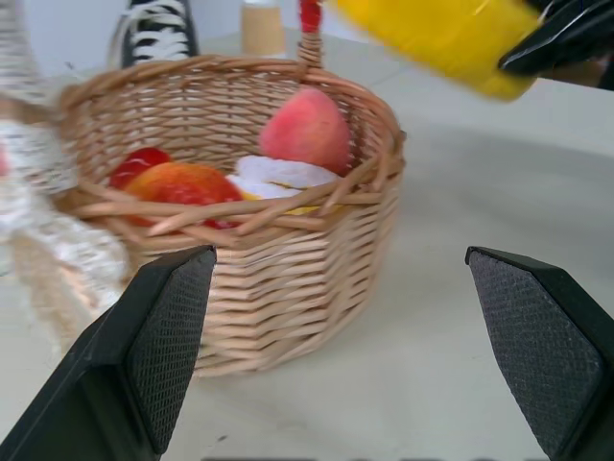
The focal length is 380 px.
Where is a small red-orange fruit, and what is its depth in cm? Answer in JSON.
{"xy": [138, 162], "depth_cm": 25.0}
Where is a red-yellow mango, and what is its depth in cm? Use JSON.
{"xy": [182, 182], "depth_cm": 17.8}
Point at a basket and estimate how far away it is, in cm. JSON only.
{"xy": [288, 278], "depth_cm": 16.5}
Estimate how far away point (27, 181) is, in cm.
12.6
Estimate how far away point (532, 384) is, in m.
0.075
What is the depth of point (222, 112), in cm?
29.0
